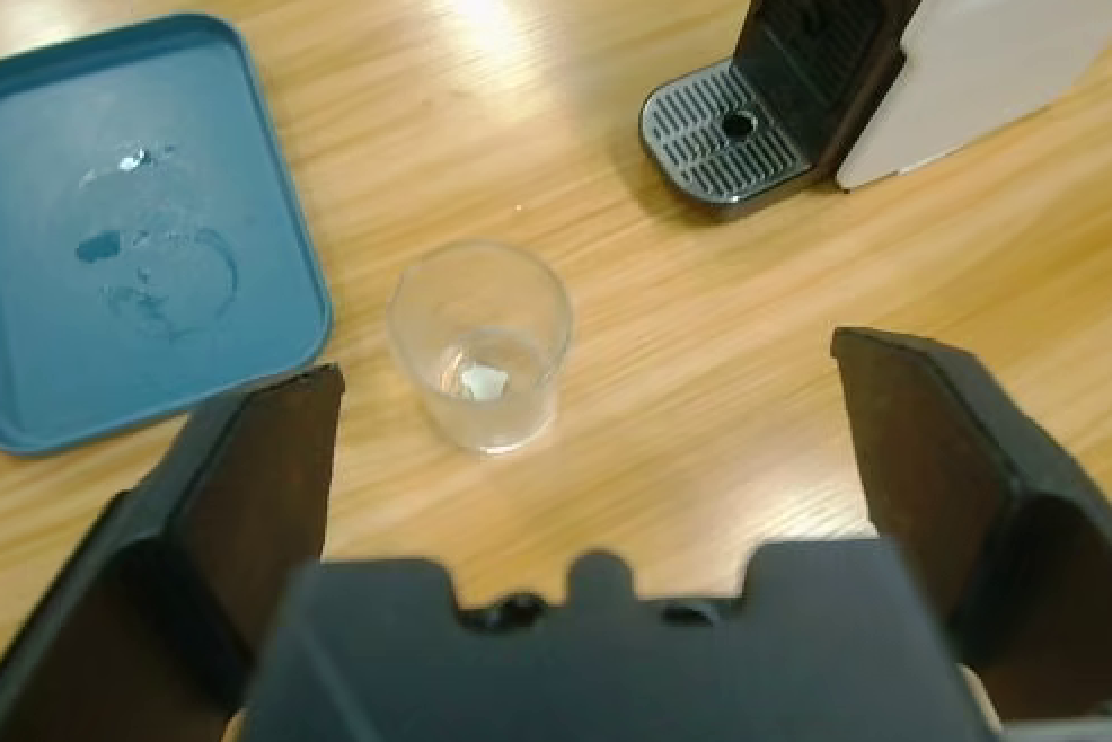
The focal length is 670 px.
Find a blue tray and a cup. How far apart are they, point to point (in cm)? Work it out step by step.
Blue tray: at (131, 260), depth ≈ 34.3 cm
Cup: at (479, 319), depth ≈ 33.7 cm
Difference in the image plane ≈ 18.2 cm
Depth difference = 34.3 − 33.7 = 0.6 cm
Total distance = √(difference in the image plane² + depth difference²) = √(18.2² + 0.6²) = 18.2 cm
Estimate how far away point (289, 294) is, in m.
0.344
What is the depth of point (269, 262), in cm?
34.8
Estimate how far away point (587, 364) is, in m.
0.346
